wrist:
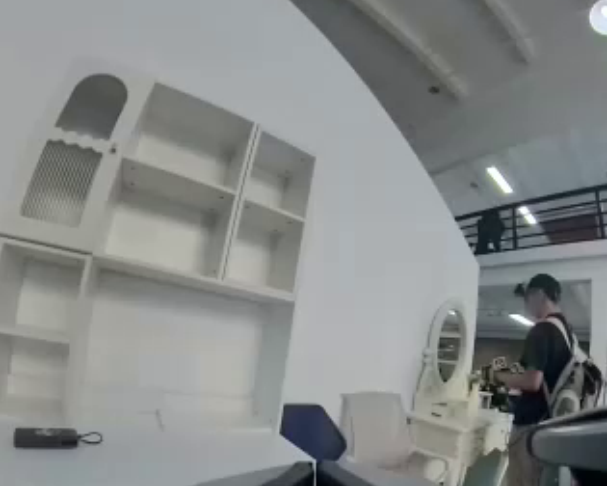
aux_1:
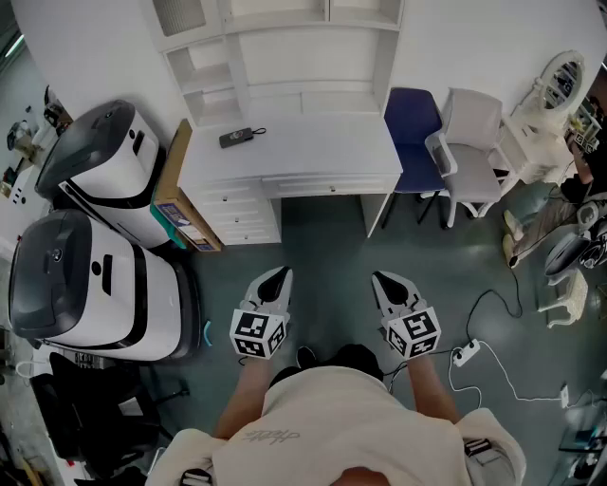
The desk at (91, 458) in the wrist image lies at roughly 0.48 metres from the camera.
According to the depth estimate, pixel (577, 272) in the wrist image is 3.25 metres from the camera.
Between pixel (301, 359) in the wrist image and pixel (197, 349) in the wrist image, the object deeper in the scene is pixel (301, 359) in the wrist image.
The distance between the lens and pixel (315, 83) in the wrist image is 1.78 metres.
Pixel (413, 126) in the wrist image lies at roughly 6.02 metres from the camera.
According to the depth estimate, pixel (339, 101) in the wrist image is 1.87 metres from the camera.
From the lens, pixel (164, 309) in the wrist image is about 1.05 metres away.
